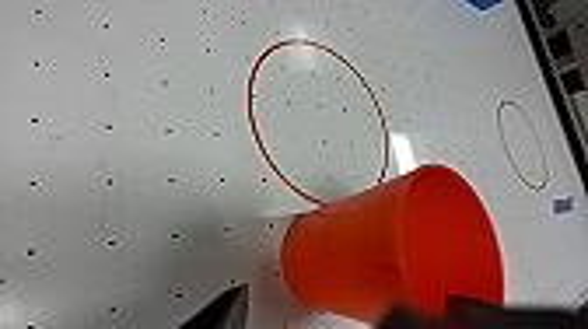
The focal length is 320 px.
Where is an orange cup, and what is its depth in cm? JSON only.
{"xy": [393, 246], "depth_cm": 10.6}
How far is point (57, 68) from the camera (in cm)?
13.6
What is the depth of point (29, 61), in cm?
13.1
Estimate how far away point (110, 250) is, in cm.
12.9
